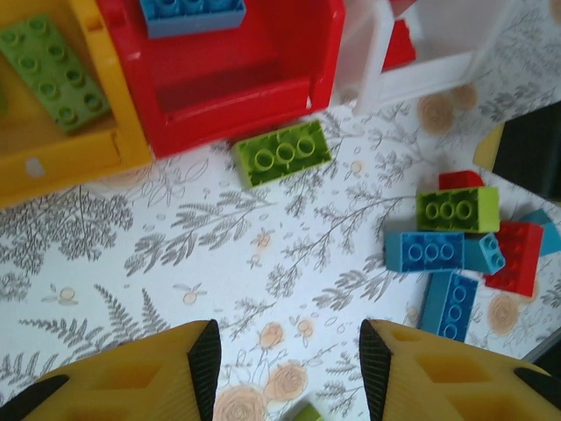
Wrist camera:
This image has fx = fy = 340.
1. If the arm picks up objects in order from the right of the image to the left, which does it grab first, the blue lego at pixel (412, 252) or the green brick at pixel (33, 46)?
The blue lego.
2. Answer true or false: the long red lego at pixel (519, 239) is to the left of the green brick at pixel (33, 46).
False.
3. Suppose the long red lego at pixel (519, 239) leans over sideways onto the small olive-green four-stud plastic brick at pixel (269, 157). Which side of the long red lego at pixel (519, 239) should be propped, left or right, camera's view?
Left.
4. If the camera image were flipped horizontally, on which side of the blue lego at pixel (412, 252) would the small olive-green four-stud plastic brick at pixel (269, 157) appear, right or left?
Right.
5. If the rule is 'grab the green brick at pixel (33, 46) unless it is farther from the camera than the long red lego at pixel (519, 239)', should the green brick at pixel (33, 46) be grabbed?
Yes.
